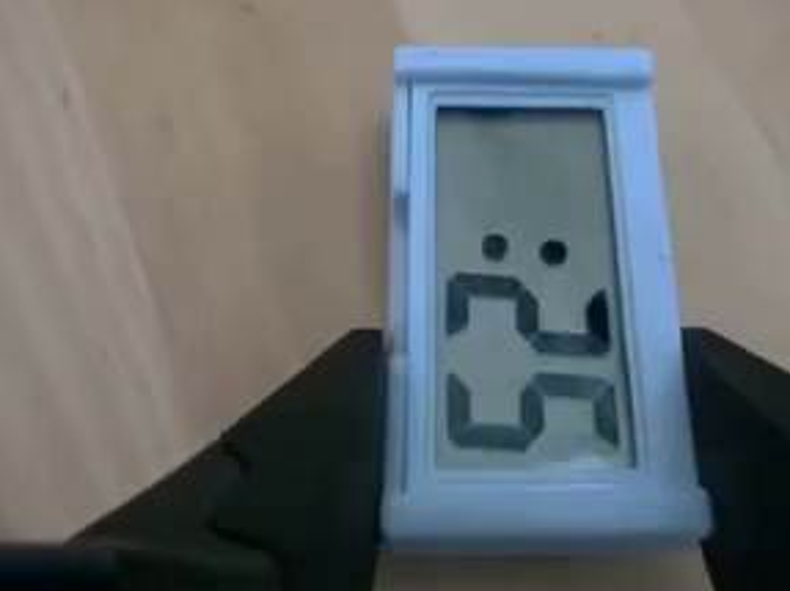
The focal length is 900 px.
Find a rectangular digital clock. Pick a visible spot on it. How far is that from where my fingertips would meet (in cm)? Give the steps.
Where the fingertips would meet: pixel (529, 363), depth ~ 10.9 cm
Rectangular digital clock: pixel (538, 452), depth ~ 9.5 cm
Ahead = object depth - fingertip depth = 9.5 - 10.9 = -1.4 cm
Right of the fingertips ~ 0.0 cm
Down from the fingertips ~ 0.7 cm
Straight-line distance = sqrt(ahead**2 + right**2 + down**2) = sqrt((-1.4)**2 + 0.0**2 + 0.7**2) = 1.6 cm
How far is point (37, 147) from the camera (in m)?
0.12
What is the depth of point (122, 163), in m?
0.12
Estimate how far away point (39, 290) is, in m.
0.11
